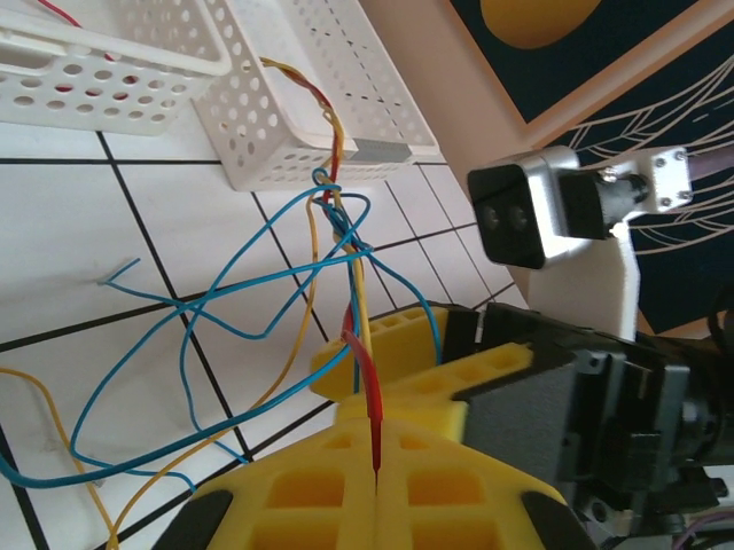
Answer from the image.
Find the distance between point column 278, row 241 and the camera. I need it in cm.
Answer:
35.6
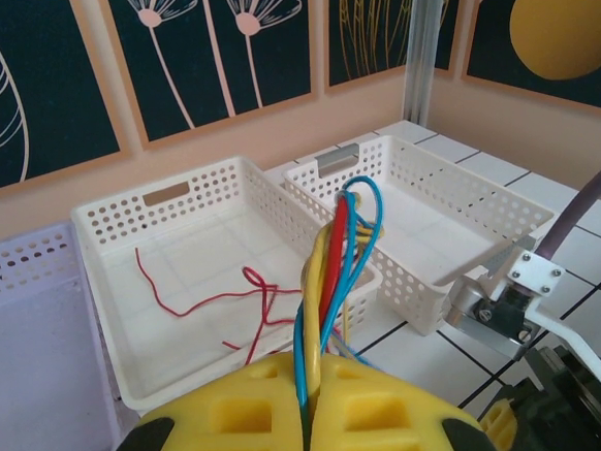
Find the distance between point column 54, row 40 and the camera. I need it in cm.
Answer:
48.5
